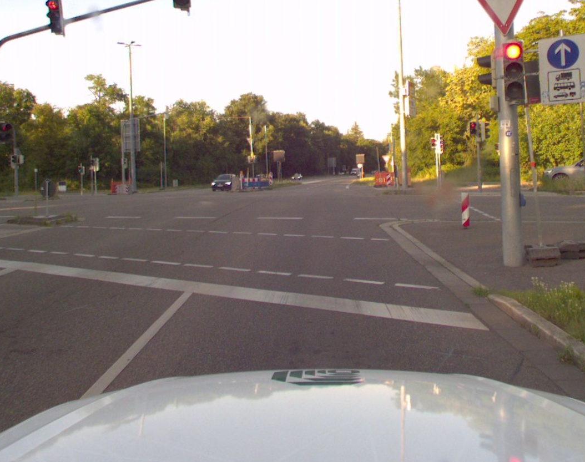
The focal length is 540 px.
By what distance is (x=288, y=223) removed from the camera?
14350mm

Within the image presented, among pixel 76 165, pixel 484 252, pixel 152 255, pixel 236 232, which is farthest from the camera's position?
pixel 76 165

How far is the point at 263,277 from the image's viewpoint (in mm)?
7646

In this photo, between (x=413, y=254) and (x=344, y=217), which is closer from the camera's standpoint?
(x=413, y=254)

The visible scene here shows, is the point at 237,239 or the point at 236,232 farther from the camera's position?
the point at 236,232

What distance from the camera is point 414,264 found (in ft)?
26.8

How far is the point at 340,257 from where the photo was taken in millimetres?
8993

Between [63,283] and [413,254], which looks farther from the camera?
[413,254]

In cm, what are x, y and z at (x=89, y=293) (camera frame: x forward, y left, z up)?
(702, 256, -76)

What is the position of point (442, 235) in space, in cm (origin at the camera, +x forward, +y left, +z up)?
(1113, -310, -7)

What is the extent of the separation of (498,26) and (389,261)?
12.4ft

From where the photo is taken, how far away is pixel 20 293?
719cm

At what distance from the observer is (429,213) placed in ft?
51.7

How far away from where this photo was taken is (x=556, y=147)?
136 ft

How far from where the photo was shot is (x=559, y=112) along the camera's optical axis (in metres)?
42.1

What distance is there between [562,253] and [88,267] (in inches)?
290

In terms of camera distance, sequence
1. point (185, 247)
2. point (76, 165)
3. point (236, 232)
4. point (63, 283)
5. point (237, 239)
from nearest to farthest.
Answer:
point (63, 283) → point (185, 247) → point (237, 239) → point (236, 232) → point (76, 165)

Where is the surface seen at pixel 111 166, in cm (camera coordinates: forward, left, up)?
(6869, 2299, 829)

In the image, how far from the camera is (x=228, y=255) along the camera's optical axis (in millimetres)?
9482

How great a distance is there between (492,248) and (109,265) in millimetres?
6433

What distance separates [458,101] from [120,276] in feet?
202

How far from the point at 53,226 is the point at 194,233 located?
19.7 ft

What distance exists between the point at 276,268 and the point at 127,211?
48.3 feet
